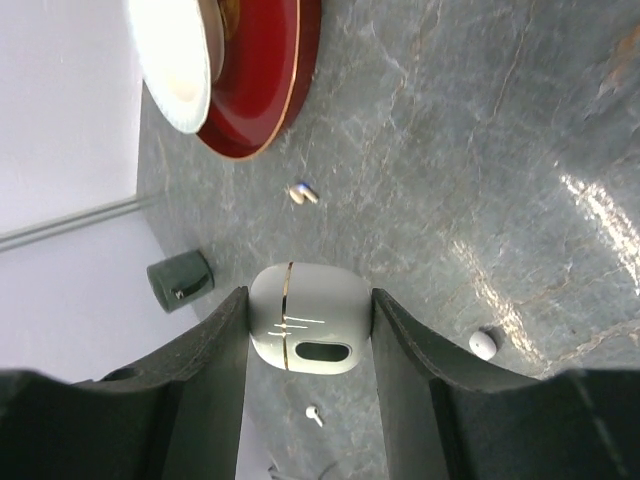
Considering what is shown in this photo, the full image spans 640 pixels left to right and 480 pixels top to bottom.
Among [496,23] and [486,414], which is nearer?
[486,414]

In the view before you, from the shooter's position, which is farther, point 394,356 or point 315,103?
point 315,103

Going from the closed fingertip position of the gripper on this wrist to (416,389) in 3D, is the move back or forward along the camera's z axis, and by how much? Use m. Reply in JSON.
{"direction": "back", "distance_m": 0.073}

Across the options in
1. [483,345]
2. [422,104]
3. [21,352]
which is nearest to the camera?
[422,104]

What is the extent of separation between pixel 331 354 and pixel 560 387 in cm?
10.7

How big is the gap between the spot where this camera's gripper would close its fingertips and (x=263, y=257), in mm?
366

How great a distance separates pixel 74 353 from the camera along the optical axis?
32.48 inches

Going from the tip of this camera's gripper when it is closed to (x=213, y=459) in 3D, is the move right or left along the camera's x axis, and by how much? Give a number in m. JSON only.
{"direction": "left", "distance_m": 0.021}

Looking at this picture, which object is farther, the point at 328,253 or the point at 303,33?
the point at 328,253

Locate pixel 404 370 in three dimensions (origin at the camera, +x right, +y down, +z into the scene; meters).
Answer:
(0.019, 0.029, 0.086)

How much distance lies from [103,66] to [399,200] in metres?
0.548

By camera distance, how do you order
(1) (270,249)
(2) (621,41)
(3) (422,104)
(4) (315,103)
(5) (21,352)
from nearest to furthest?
1. (2) (621,41)
2. (3) (422,104)
3. (4) (315,103)
4. (1) (270,249)
5. (5) (21,352)

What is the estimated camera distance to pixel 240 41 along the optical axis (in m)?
0.370

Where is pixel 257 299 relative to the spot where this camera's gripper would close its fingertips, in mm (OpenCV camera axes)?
(-20, 0, -11)

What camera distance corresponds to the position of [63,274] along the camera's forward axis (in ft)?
2.877

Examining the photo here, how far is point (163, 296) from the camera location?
0.662 metres

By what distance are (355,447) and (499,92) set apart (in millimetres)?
454

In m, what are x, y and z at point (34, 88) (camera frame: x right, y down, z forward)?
(-0.417, -0.224, 0.568)

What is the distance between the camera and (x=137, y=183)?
877 millimetres

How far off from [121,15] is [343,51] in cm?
42.6

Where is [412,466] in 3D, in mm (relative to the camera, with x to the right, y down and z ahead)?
(20, 47, 81)

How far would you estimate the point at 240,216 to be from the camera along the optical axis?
514 mm

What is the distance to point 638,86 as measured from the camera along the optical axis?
0.165 m

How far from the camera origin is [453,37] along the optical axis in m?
0.217

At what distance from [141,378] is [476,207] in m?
0.224

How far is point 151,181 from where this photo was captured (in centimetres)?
78.1

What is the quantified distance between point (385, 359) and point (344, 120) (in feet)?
0.770
